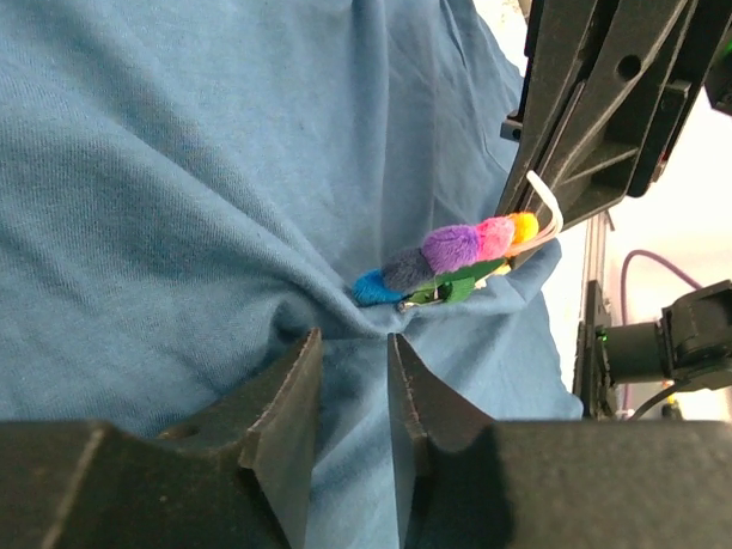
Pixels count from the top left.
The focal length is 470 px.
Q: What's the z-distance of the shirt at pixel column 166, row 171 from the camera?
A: The camera is 0.127 m from the shirt at pixel column 166, row 171.
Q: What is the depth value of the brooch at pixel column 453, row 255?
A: It's about 0.148 m away.
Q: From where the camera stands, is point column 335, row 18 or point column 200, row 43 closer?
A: Point column 200, row 43 is nearer the lens.
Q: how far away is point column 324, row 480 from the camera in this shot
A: About 0.150 m from the camera.
